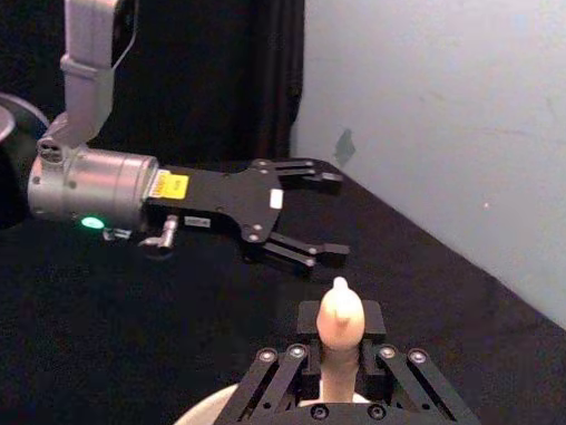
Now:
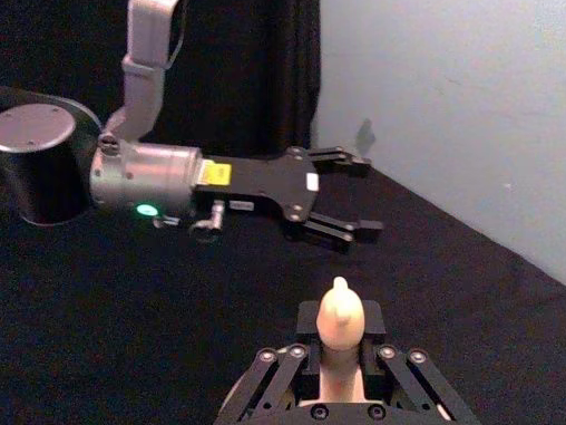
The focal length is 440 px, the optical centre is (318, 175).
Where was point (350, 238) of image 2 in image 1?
[312, 262]
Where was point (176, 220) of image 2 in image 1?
[128, 233]
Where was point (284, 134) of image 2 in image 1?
[263, 141]
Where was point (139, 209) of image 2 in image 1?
[84, 221]
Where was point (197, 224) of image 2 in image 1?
[146, 241]
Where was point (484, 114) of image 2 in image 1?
[465, 130]
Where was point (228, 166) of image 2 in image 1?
[186, 178]
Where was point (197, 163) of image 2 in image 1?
[151, 173]
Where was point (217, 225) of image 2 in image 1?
[168, 243]
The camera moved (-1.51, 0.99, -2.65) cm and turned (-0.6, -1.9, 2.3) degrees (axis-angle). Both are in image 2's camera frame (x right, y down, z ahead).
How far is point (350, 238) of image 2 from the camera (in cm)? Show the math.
Match in image 1: (312, 262)
Lens distortion: small
With the camera's turn undone = (312, 262) rotated by (0.6, 1.9, -2.3) degrees = (330, 257)
Shift in x = 330 − 350 = -20 px
Pixels from centre = 330 − 318 = 12 px
Depth = (focal length × move right − pixels from centre × move ahead) ÷ shift = (440 × (-1.51) − 12 × (-2.65)) ÷ (-20) = (-664.4 − (-31.8)) ÷ (-20) = -632.6 ÷ (-20) = 31.6 cm
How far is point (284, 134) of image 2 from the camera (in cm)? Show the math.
Match in image 1: (263, 141)
Lens distortion: small
With the camera's turn undone = (263, 141) rotated by (0.6, 1.9, -2.3) degrees = (276, 138)
Shift in x = 276 − 284 = -8 px, too small to triangulate
Estimated depth ≈ 100.2 cm
